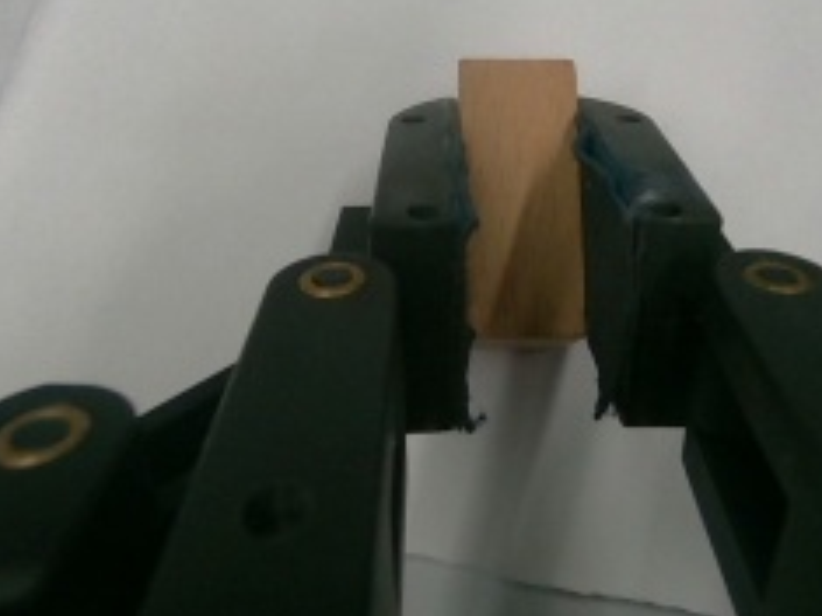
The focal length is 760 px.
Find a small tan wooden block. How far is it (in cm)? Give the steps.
Location: (519, 92)
Edges: (516, 62), (527, 342)
Size in pixels = √((527 − 516)² + (342 − 62)²) = 280 px
Real size ≈ 3.8 cm
Distance = focal length × real size ÷ size in pixels = 760 × 3.8 ÷ 280 = 10.3 cm
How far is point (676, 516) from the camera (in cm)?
10.8
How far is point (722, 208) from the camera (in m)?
0.118
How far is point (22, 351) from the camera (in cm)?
10.9
